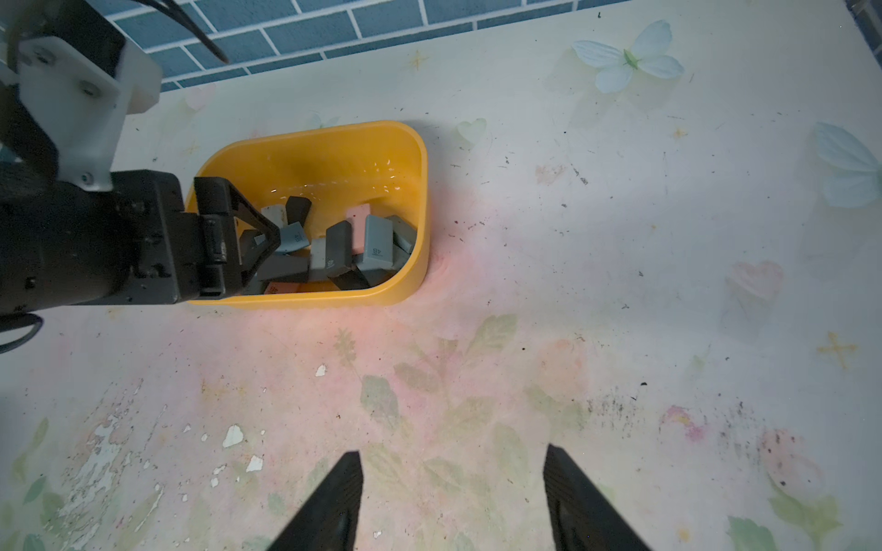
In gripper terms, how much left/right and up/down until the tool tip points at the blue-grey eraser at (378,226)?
left 6.3 cm, up 0.5 cm
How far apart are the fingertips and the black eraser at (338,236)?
23.1 cm
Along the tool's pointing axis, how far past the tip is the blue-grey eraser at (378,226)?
21.6 cm
